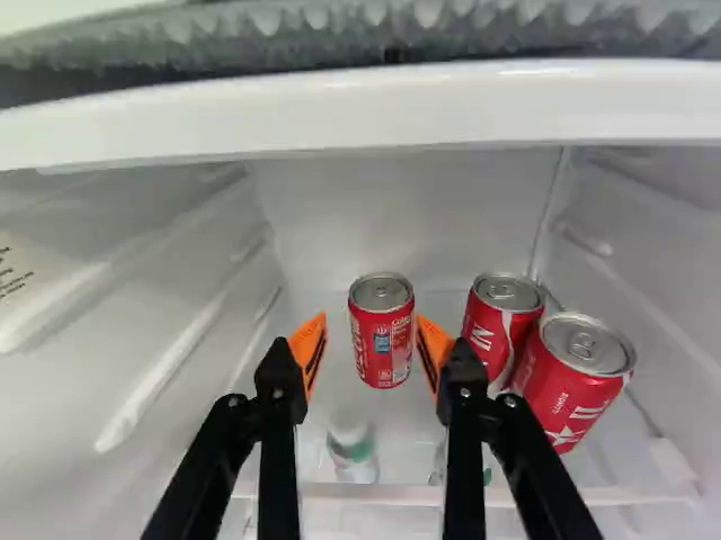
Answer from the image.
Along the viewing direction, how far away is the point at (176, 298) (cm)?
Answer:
21.5 cm
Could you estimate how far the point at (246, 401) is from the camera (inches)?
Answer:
4.9 in
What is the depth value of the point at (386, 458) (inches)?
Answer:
13.9 in
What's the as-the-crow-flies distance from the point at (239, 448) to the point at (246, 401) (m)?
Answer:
0.019 m
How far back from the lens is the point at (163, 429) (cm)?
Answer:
20.0 cm
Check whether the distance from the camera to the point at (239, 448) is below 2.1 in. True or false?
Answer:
false
